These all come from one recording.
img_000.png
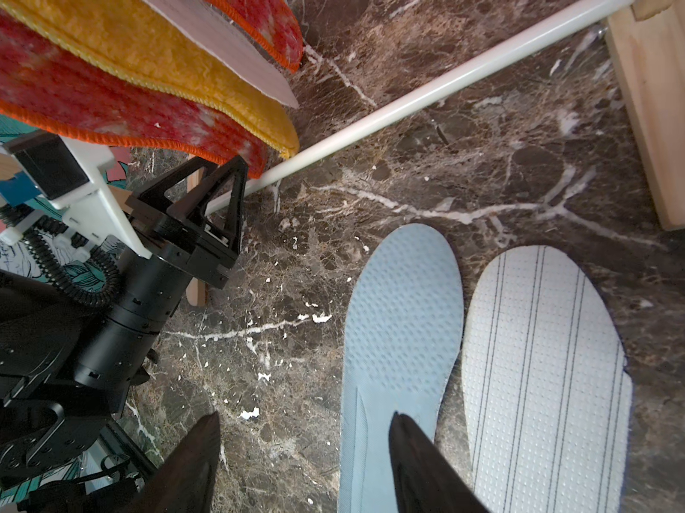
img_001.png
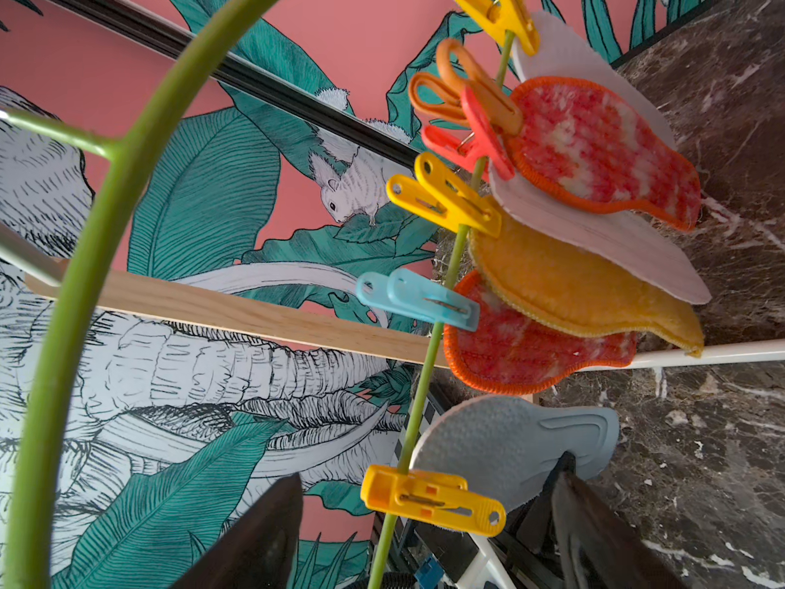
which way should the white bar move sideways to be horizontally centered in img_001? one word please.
left

